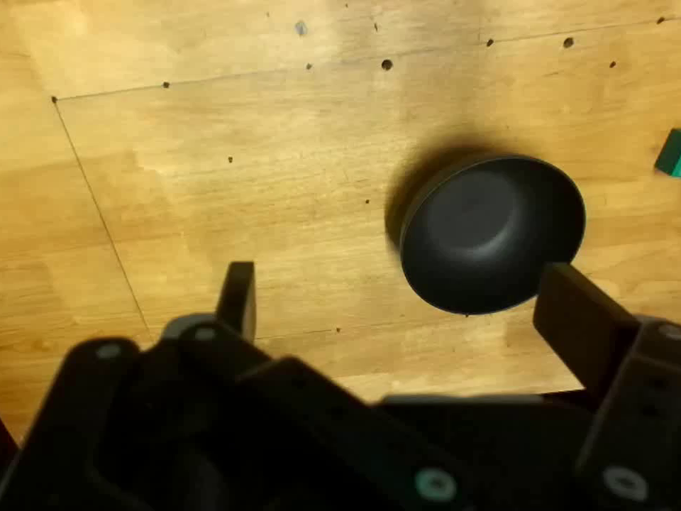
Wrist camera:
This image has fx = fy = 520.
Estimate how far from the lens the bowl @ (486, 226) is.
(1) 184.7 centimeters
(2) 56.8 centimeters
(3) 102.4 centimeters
2
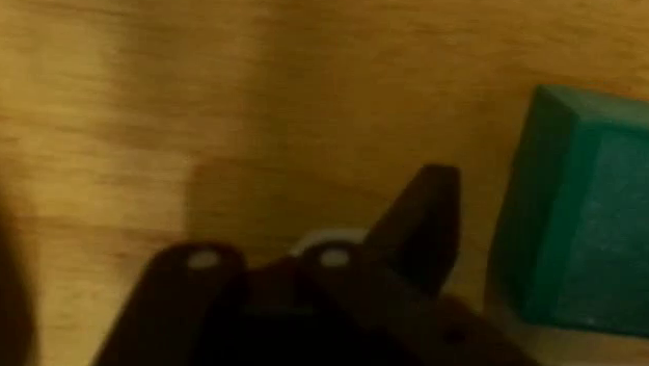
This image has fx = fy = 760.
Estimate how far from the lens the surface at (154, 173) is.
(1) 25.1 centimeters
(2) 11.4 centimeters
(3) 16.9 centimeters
3
